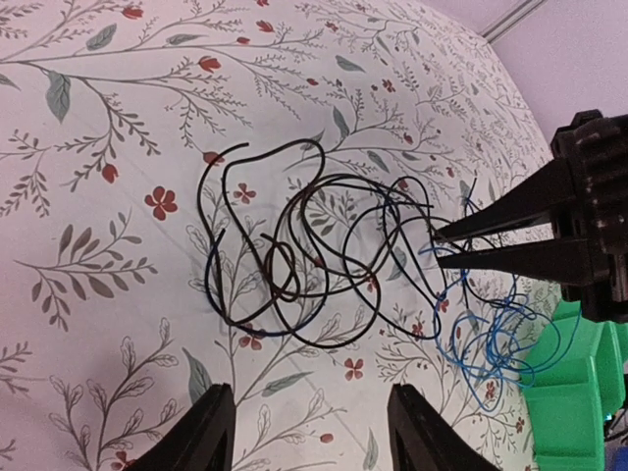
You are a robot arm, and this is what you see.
Prompt: What is the depth value of point (423, 36) in millimeters?
Response: approximately 393 mm

Prompt: Give me the range from the camera to point (427, 19). Use millimeters.
Response: approximately 437 mm

Prompt: At what distance from the camera does point (50, 42) appear in millimeters?
Response: approximately 141 mm

Prompt: Could you estimate how far point (573, 276) is from the camera in millimeters?
Response: approximately 117 mm

Prompt: I want to know how far point (79, 55) is from the camera. Use millimeters.
Response: approximately 150 mm

Prompt: Depth to point (189, 347), please. Use millimeters.
Response: approximately 139 mm

